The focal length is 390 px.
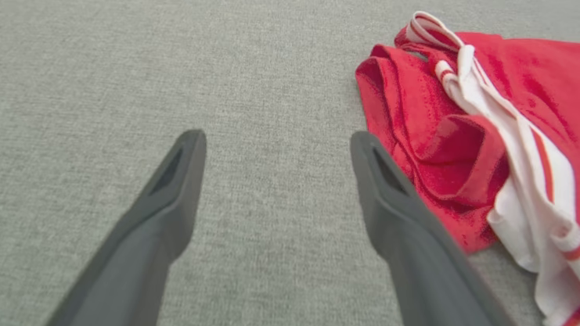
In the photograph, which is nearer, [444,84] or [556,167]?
[556,167]

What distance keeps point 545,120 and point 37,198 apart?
0.223 meters

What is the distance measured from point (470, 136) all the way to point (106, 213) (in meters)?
0.152

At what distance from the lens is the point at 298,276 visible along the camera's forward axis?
0.486 ft

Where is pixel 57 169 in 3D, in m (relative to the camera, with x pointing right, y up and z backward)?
(-0.101, -0.003, -0.168)

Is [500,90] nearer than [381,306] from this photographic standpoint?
No

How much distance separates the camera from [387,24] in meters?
0.272

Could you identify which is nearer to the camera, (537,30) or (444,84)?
(444,84)

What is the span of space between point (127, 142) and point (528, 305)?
180mm

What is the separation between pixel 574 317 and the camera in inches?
5.35

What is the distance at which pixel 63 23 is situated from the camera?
0.243 metres

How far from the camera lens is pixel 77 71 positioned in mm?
211

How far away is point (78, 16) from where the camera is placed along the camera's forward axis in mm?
250

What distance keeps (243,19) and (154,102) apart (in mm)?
102

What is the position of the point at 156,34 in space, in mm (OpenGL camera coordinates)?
(-86, 83, -240)

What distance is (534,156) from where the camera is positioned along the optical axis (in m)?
0.146

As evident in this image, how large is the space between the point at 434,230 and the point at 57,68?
0.723 ft

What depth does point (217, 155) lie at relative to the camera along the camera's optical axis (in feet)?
0.587

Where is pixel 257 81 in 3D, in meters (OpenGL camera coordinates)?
(-0.018, 0.047, -0.215)

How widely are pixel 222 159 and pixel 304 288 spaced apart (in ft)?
0.222

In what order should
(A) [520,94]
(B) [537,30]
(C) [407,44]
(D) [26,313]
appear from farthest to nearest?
(B) [537,30] > (C) [407,44] > (A) [520,94] > (D) [26,313]

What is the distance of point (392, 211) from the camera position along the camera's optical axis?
78 millimetres

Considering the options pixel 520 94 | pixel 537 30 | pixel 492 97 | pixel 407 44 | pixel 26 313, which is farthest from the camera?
pixel 537 30
